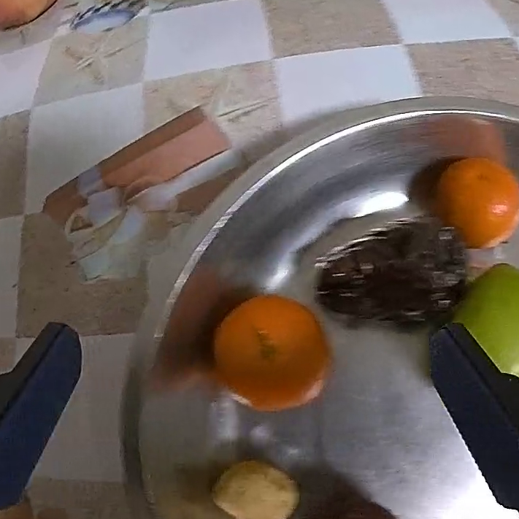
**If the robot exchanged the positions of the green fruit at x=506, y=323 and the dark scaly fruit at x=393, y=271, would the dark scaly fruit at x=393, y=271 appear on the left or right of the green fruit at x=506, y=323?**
Right

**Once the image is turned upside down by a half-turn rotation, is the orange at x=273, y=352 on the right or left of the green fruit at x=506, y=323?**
Right

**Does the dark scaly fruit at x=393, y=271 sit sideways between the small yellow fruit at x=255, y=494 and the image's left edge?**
No

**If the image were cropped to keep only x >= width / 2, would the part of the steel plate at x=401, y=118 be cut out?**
No

